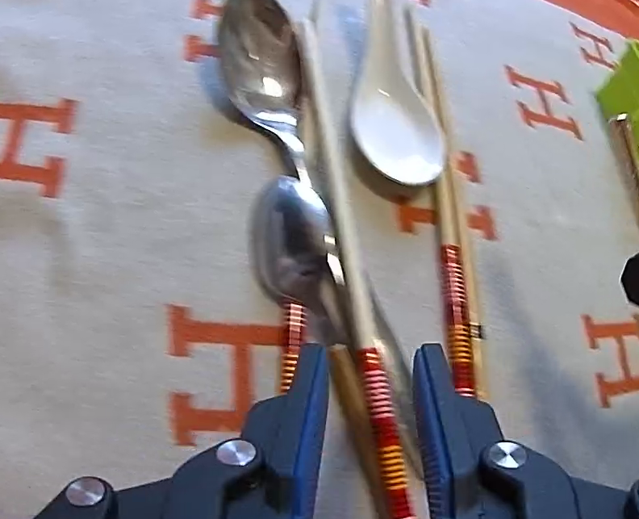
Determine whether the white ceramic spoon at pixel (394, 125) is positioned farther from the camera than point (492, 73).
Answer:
No
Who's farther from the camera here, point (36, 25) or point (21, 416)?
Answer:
Point (36, 25) is more distant.
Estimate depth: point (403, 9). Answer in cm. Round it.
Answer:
25 cm or so.
